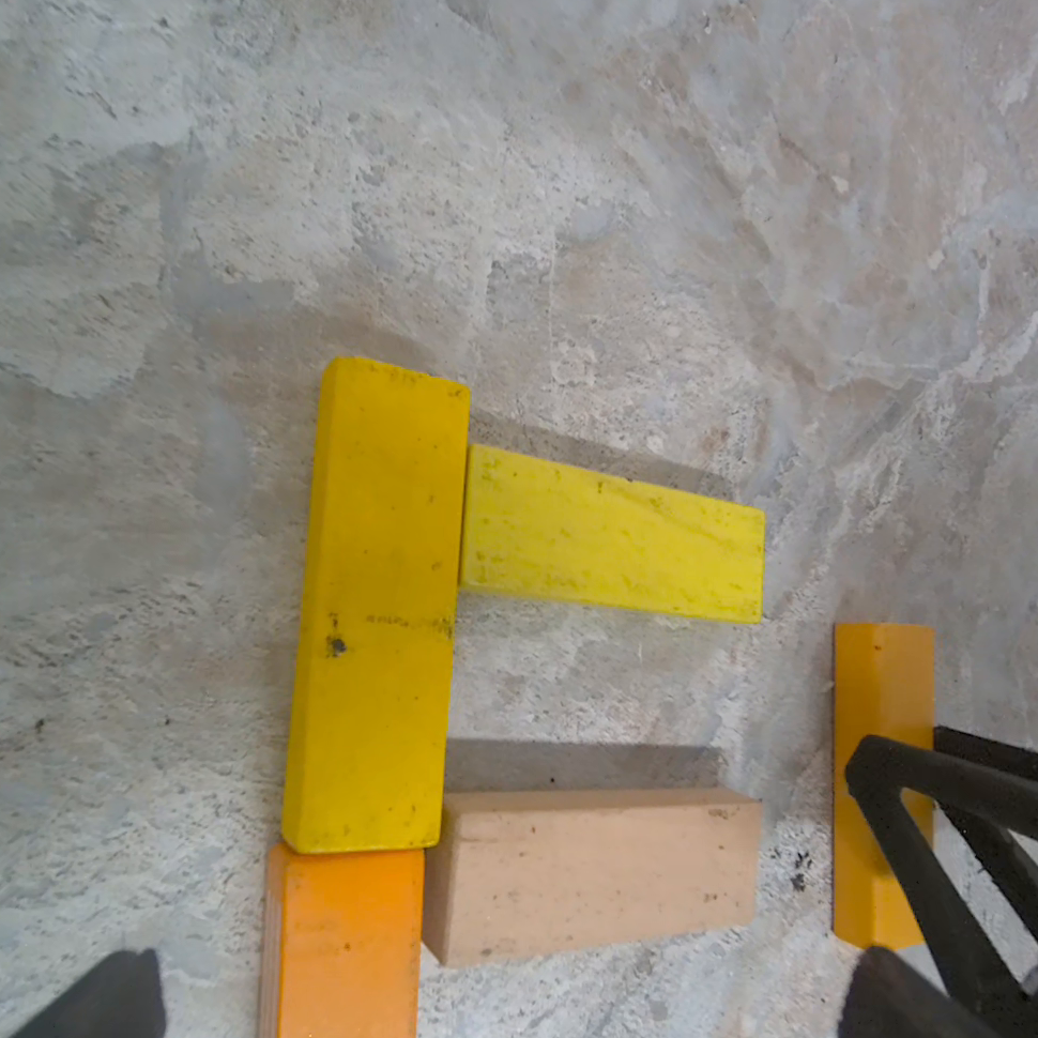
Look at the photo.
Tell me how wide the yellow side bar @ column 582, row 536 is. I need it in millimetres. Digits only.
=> 27
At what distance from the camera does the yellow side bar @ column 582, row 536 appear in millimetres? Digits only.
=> 161
